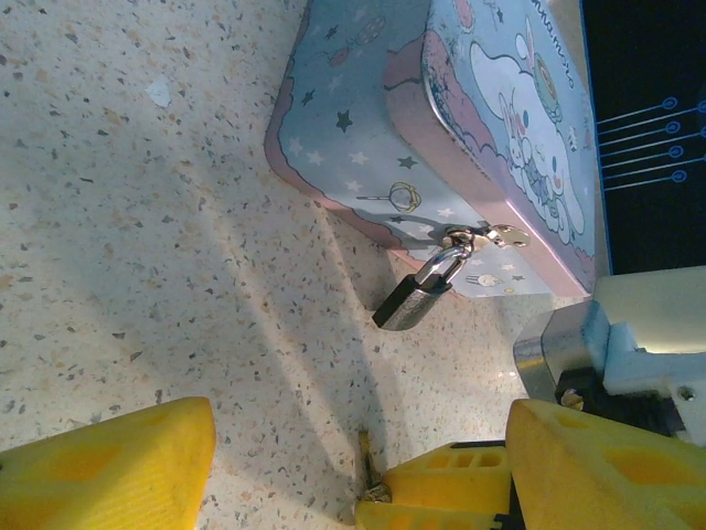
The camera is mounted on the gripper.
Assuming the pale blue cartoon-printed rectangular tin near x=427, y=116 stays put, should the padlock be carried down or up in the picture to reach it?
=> Up.
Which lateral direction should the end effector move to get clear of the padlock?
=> Left.
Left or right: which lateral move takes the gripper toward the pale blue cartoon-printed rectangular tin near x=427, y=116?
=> Right.
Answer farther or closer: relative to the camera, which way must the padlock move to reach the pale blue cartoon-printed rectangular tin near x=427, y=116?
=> Closer.
